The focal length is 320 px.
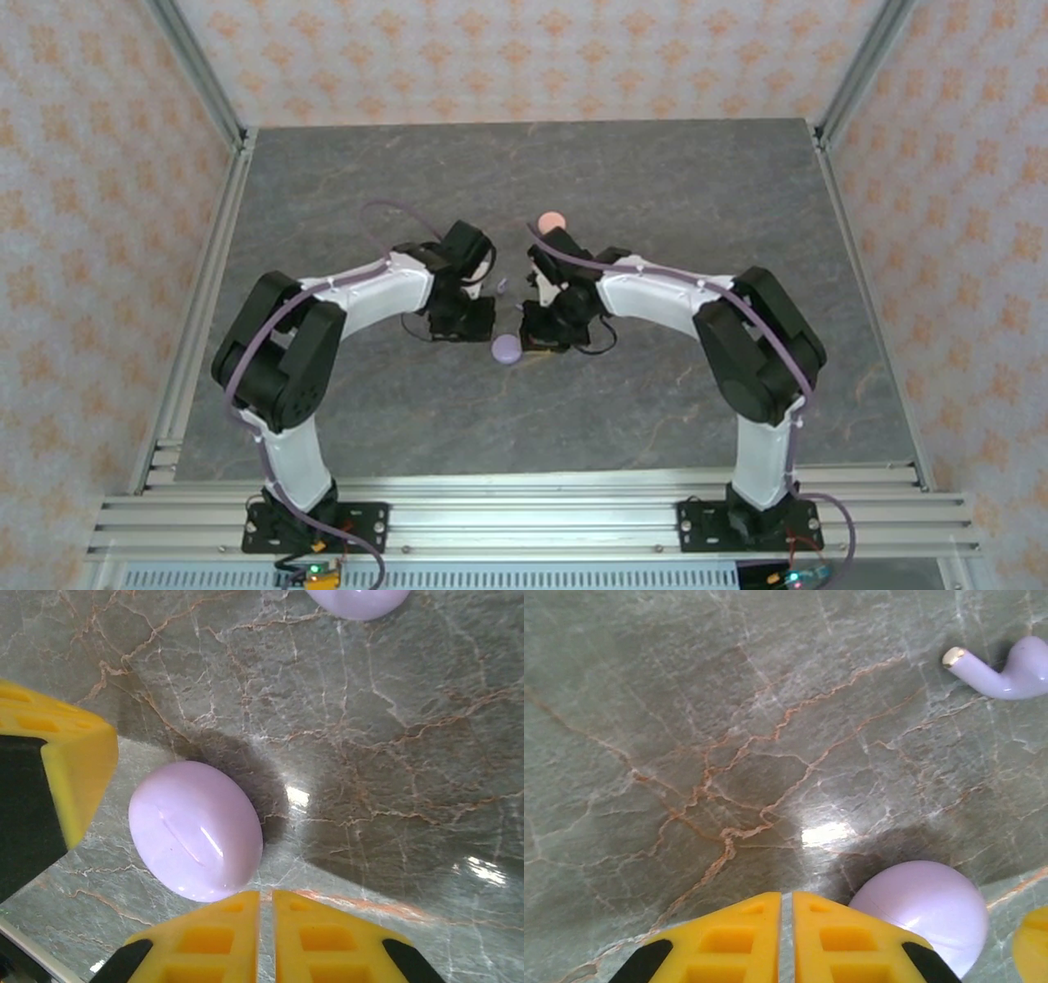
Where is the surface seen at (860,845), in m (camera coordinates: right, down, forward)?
(0.025, 0.018, 0.103)

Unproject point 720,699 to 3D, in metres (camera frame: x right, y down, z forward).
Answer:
(-0.015, -0.021, 0.078)

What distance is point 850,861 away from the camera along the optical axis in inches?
4.08

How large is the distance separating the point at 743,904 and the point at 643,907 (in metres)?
0.032

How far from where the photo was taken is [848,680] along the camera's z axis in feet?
0.277

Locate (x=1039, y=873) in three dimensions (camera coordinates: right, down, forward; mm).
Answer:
(105, 35, 131)

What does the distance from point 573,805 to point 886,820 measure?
0.286 ft

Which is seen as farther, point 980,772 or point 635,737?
point 980,772

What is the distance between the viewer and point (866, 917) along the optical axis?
0.073 m

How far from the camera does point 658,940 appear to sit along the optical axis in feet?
0.209

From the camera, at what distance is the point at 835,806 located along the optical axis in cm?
9.6

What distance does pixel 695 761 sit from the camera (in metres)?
0.081

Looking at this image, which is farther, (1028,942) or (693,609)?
(1028,942)

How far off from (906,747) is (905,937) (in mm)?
54

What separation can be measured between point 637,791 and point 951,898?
9.2 cm

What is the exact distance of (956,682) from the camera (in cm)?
9.3

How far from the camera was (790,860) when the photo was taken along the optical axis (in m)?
0.098

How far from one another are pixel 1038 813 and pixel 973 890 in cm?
4.7

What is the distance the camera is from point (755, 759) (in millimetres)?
85

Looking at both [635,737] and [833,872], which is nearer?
[635,737]

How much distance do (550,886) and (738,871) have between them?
0.159 feet
